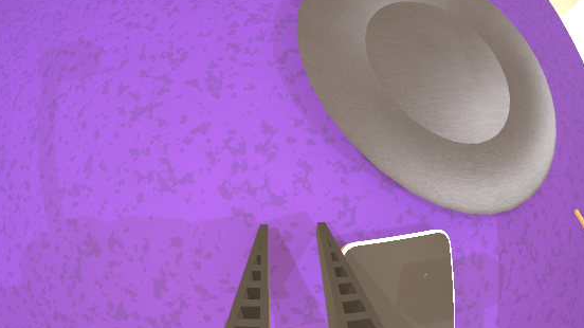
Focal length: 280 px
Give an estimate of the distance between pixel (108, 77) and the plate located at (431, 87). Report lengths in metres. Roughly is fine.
Approximately 0.24 m.

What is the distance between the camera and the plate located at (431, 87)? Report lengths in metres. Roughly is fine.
That's 0.18 m.

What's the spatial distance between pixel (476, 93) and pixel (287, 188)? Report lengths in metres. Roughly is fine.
That's roughly 0.16 m.

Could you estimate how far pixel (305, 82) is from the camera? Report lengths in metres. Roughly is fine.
Somewhere near 0.18 m.

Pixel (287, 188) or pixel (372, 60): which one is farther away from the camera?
That would be pixel (372, 60).

